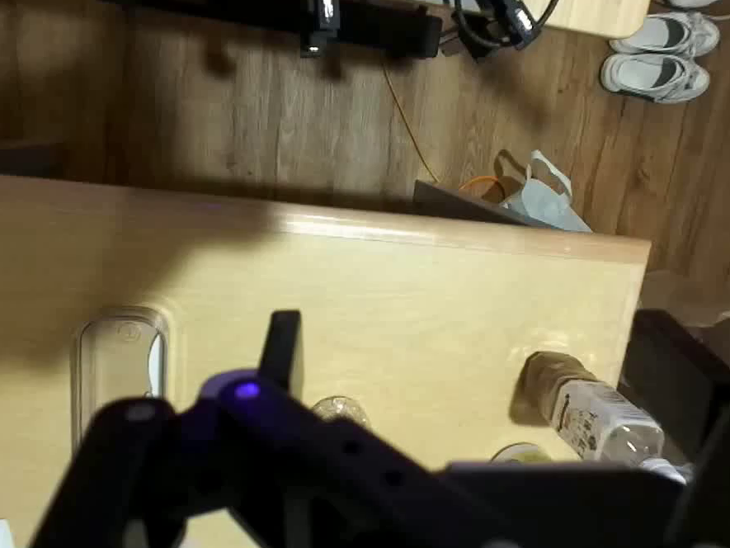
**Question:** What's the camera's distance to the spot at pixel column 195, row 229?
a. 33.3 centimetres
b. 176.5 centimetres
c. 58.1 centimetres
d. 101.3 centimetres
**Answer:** c

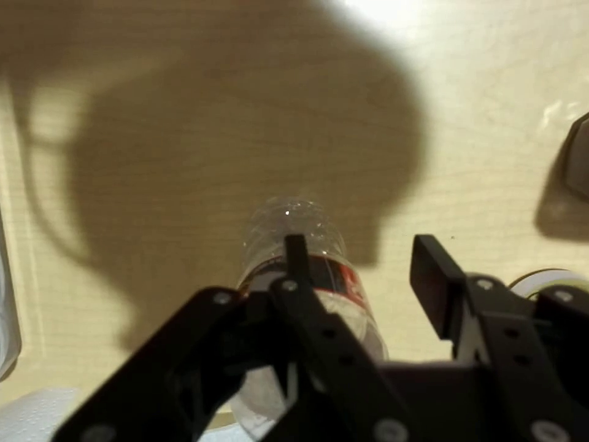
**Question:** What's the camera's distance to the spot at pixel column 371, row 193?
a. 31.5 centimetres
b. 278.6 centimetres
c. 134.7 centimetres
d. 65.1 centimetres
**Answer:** a

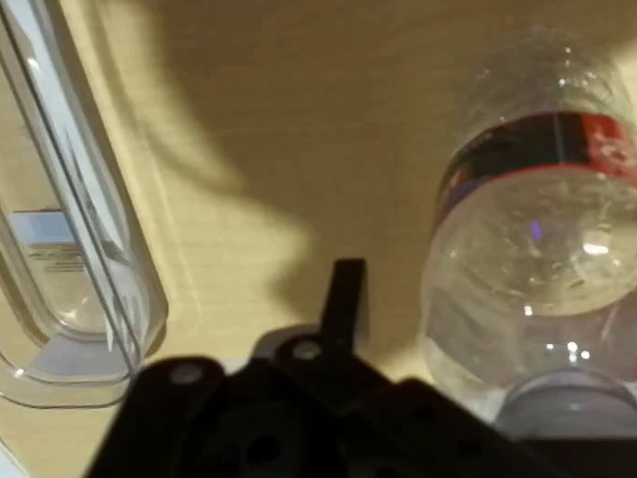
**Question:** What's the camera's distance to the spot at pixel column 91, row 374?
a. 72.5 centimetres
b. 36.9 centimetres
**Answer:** b

